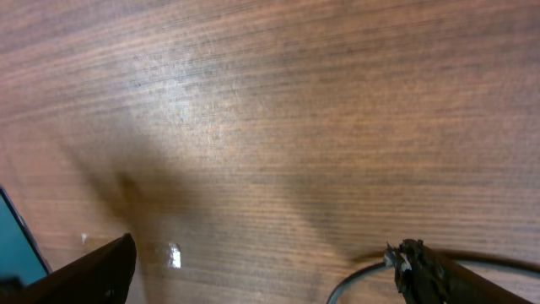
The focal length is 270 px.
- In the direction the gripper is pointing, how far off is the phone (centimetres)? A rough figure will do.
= 4
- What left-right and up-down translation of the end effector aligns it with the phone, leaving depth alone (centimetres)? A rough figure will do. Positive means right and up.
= -14, -6
